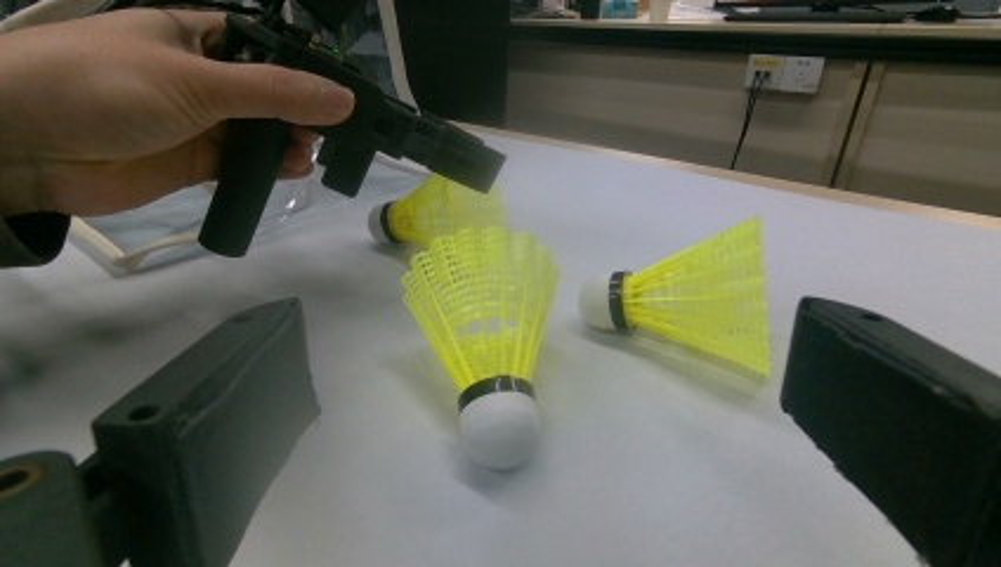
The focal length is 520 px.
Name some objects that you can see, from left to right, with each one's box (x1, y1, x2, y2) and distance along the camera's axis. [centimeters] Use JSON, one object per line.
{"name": "yellow shuttlecock", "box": [404, 227, 560, 468], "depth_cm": 18.8}
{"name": "yellow shuttlecock", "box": [578, 217, 772, 376], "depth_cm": 19.6}
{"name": "white power outlet", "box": [744, 54, 784, 90], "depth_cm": 121.7}
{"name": "white power outlet", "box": [777, 57, 824, 94], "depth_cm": 118.8}

